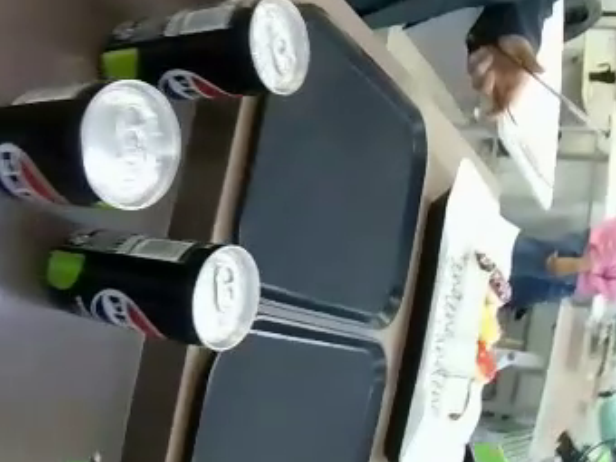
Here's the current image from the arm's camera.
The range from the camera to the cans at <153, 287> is 31.2 cm.
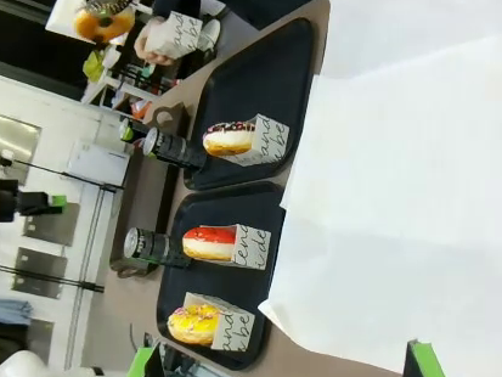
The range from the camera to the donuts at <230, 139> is 58.7 cm.
